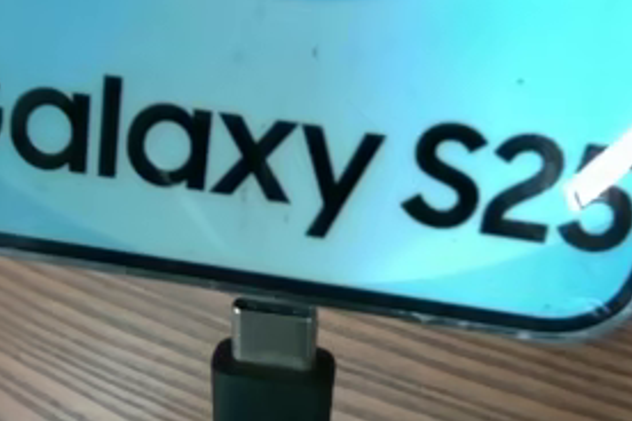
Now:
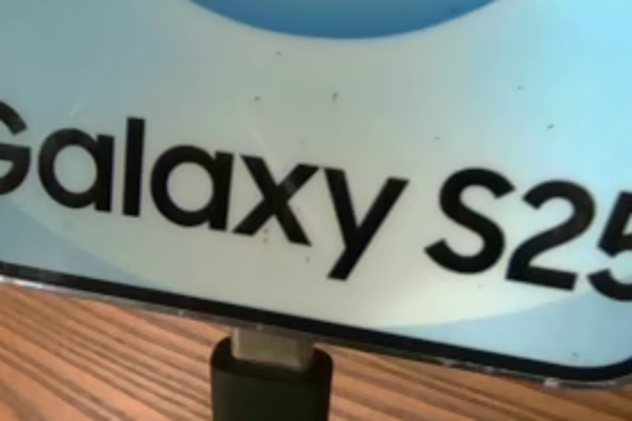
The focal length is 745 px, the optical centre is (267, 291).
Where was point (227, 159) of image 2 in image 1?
moved
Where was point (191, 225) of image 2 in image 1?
moved
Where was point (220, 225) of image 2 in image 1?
moved
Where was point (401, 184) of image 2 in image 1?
moved
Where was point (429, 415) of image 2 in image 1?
[388, 414]
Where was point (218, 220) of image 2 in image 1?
moved
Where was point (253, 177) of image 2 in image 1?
moved
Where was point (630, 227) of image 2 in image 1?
moved
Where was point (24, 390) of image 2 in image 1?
out of view
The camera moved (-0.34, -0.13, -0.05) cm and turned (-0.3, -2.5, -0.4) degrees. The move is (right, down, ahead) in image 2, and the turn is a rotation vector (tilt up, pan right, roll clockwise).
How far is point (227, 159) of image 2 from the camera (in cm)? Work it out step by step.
In image 1: it moved, so can't triangulate
Depth ~ 6.3 cm
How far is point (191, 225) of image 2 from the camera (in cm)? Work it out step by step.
In image 1: it moved, so can't triangulate
Depth ~ 6.5 cm
